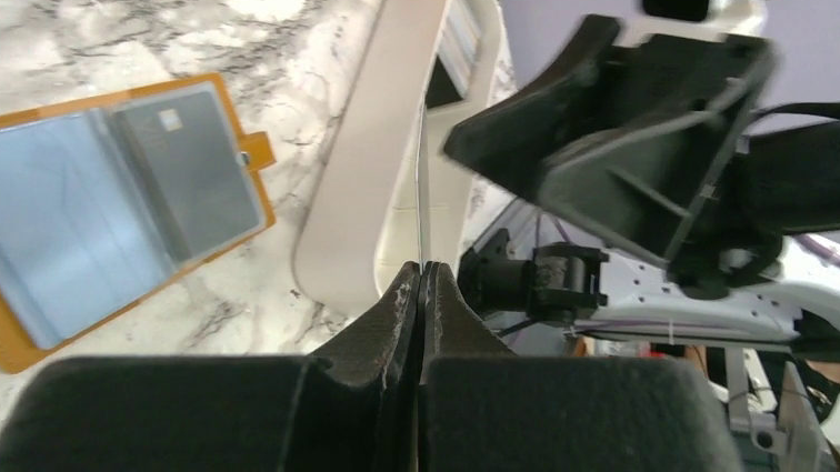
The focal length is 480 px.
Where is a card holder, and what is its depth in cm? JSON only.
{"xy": [120, 193], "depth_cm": 24.0}
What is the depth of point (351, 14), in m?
0.414
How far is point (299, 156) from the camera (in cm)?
35.6
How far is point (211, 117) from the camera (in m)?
0.279
